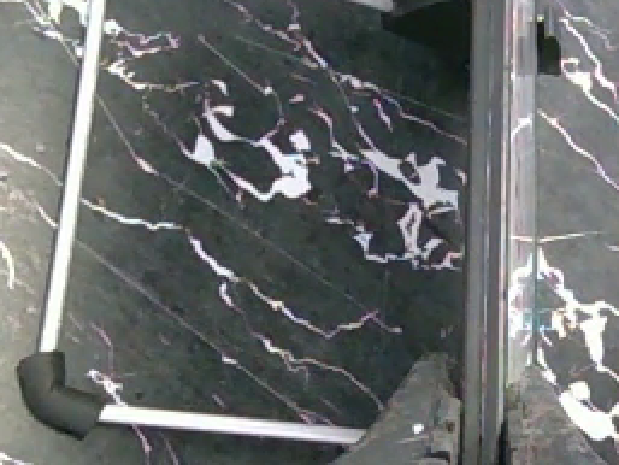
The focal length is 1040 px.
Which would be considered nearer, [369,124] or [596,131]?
[369,124]

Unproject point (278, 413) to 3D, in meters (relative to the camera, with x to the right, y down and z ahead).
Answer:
(-0.008, 0.053, 0.314)

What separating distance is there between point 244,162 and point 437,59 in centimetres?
9.3

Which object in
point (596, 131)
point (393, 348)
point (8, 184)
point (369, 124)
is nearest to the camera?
point (8, 184)

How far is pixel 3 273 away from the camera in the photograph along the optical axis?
0.969 ft

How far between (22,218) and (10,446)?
0.204 ft

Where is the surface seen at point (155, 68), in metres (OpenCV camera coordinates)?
(-0.045, -0.050, 0.333)

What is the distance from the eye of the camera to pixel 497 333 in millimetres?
127

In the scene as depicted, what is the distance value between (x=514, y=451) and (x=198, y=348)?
21.2 cm

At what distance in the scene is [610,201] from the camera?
15.90 inches

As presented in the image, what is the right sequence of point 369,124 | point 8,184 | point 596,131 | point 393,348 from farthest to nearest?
point 596,131 > point 369,124 > point 393,348 > point 8,184

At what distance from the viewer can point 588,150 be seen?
0.407m

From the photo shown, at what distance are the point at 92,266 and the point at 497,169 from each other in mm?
191

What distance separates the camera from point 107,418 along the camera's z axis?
29.3 cm

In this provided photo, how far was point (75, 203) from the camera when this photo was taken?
12.16 inches

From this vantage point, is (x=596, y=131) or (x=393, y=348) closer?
(x=393, y=348)

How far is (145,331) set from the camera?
12.03 inches

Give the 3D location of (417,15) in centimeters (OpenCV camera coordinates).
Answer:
(4.0, -7.7, 37.3)

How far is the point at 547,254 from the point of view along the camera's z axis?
0.380m

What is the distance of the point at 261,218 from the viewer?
33.3 centimetres

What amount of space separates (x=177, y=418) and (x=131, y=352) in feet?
0.072

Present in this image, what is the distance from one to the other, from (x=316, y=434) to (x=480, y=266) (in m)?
0.193
